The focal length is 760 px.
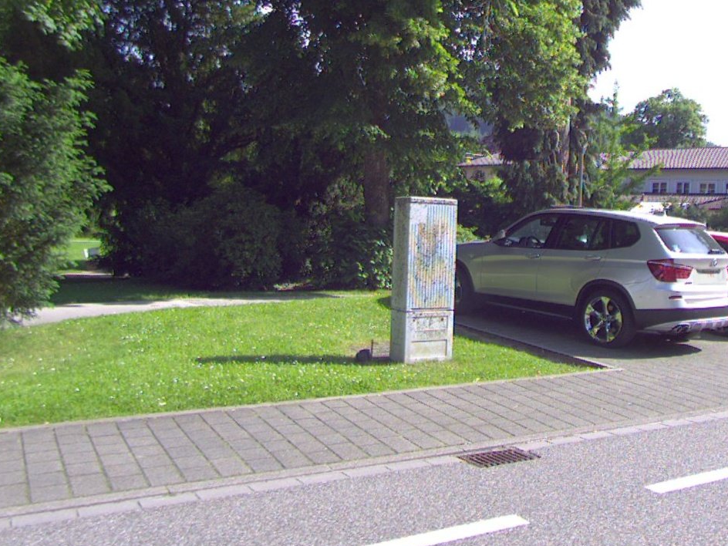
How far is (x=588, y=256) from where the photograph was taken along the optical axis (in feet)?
31.0

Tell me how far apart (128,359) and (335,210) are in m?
15.7

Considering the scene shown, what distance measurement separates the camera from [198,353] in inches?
303

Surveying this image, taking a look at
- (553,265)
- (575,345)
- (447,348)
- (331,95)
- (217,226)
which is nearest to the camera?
(447,348)

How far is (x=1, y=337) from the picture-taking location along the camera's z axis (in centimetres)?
961

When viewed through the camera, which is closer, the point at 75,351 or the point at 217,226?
the point at 75,351

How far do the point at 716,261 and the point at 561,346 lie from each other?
91.7 inches

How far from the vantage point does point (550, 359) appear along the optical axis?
26.5ft

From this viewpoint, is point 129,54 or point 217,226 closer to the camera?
point 217,226

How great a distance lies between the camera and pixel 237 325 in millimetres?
9546

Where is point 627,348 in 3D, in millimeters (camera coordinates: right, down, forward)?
(3157, 878, 8972)

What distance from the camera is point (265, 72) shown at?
20052 mm

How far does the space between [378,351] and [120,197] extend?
67.5ft

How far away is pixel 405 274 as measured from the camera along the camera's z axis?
7727 millimetres

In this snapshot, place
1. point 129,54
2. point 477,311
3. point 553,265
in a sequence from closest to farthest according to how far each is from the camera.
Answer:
point 553,265
point 477,311
point 129,54

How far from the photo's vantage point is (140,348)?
322 inches

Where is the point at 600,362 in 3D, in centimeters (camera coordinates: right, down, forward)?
(253, 92, 801)

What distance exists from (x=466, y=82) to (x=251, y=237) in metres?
6.27

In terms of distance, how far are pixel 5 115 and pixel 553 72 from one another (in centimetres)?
1303

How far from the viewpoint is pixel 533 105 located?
17.9 metres

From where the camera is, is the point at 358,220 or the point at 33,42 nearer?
the point at 358,220

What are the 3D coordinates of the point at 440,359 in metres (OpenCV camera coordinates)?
(0.80, 0.85, 7.82)

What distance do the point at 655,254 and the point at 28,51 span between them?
20.3 m
